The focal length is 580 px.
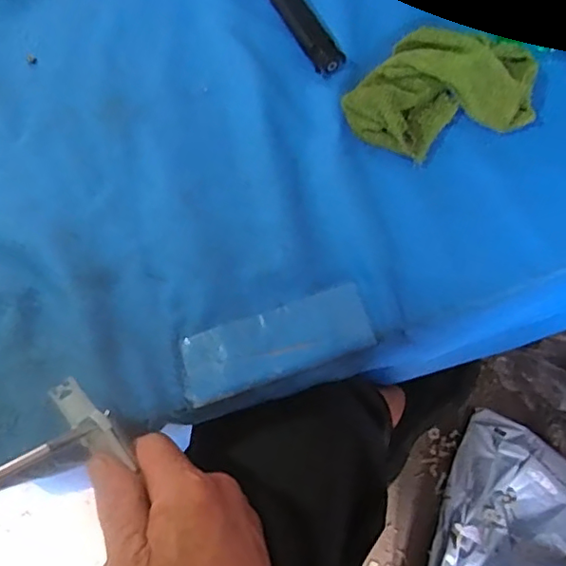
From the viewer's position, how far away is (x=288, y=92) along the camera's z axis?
0.404m

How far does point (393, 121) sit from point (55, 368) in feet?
0.852

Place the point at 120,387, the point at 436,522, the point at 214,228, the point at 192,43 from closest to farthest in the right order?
the point at 120,387 < the point at 214,228 < the point at 192,43 < the point at 436,522

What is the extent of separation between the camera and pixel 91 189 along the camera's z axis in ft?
1.272

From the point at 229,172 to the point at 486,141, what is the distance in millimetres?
173

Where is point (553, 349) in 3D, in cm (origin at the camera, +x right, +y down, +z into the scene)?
(43.8, 10.7, 94.0)

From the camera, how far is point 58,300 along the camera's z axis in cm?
35.8

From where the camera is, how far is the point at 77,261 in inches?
14.42

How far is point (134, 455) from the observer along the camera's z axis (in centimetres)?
31.8

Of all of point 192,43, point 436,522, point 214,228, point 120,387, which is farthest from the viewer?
point 436,522

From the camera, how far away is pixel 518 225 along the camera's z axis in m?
0.365

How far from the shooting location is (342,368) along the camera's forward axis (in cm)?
35.1

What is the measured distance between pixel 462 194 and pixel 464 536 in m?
0.659

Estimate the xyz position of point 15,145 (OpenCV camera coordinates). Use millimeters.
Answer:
(-187, -96, 406)

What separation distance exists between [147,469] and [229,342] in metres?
0.084

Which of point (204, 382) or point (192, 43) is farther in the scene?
point (192, 43)

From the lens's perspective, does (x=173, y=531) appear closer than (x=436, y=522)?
Yes

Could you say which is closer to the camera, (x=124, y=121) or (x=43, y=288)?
(x=43, y=288)

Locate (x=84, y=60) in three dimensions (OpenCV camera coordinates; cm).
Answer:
(-14.6, -16.5, 42.8)

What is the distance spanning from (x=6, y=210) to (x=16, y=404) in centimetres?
12.9

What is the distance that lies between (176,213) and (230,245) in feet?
0.143

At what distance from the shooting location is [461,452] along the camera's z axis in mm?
898

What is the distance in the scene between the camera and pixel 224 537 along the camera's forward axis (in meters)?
0.285
